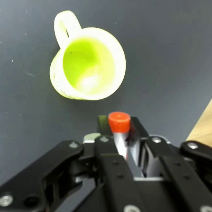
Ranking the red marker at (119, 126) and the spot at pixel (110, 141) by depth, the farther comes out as the red marker at (119, 126).
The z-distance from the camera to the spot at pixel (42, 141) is 13.2 inches.
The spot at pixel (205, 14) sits 17.8 inches from the camera.
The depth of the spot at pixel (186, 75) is 17.2 inches.
